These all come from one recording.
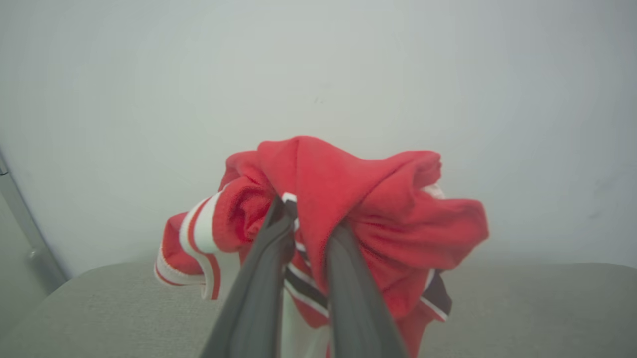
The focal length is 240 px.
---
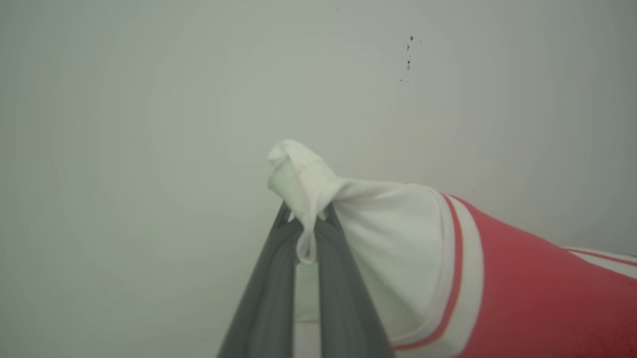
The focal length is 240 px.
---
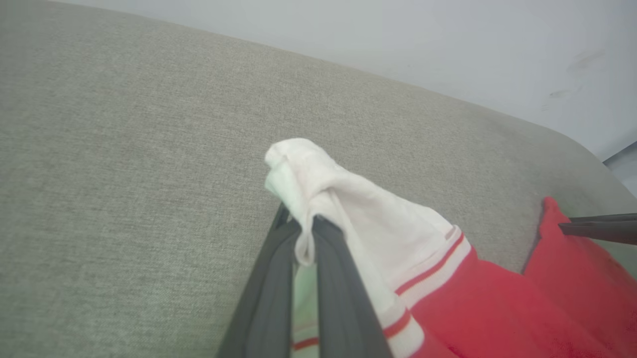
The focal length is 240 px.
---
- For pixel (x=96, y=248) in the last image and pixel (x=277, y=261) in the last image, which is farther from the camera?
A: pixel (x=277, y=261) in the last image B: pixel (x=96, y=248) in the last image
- B
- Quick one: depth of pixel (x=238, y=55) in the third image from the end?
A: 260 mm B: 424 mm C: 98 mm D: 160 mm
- B
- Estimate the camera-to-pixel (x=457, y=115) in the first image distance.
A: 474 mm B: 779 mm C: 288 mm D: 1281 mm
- A
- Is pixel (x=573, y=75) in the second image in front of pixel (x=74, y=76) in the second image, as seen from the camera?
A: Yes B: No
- B
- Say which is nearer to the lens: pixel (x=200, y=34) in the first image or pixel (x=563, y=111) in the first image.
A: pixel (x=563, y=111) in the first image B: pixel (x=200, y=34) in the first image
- B
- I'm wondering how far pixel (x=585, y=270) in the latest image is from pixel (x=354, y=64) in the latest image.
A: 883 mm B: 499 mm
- B
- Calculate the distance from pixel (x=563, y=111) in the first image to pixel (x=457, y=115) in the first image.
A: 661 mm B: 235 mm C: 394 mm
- B
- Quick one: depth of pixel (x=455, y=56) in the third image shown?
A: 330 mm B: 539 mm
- B
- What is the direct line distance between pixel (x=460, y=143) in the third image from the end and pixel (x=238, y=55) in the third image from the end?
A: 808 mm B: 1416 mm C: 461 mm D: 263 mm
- C
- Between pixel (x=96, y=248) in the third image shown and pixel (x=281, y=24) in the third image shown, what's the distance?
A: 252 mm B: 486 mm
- B
